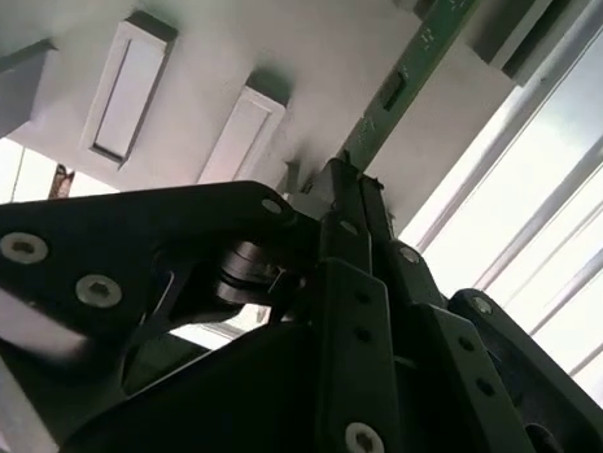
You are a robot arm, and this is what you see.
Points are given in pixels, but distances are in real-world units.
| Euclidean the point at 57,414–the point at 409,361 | 6.1 centimeters |
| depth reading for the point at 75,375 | 7.2 centimeters |
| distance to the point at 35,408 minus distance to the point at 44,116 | -14.2 centimeters |
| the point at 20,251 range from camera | 7.5 centimeters |
